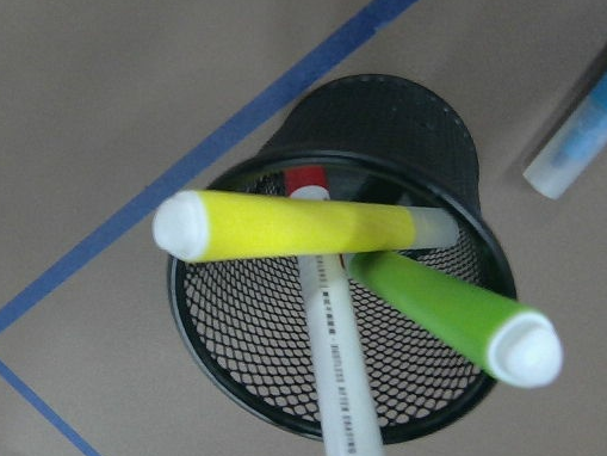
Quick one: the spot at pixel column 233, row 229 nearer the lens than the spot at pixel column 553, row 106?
Yep.
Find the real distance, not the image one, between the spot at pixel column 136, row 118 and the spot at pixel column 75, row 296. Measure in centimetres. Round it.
About 11 cm.
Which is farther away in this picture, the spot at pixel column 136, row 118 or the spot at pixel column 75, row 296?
The spot at pixel column 75, row 296.
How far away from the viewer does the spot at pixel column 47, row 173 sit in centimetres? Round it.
About 26 cm.
